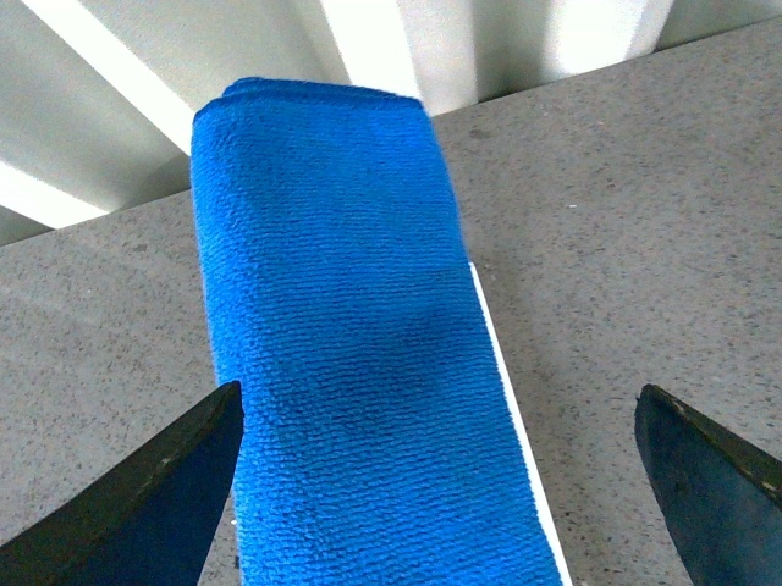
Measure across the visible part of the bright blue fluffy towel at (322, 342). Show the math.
True size ~ 9.8 cm
Opposite edges: (213, 357), (490, 320)
Size in pixels = sqrt((490 - 213)**2 + (357 - 320)**2) = 279 px
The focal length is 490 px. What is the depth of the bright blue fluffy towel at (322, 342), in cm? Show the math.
Depth = focal length * true size / size in pixels = 490 * 9.8 / 279 = 17.2 cm
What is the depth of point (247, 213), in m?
0.168
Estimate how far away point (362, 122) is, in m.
0.197
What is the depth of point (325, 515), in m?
0.142
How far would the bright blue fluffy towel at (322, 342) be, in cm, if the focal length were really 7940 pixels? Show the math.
Depth = focal length * true size / size in pixels = 7940 * 9.8 / 279 = 278.9 cm
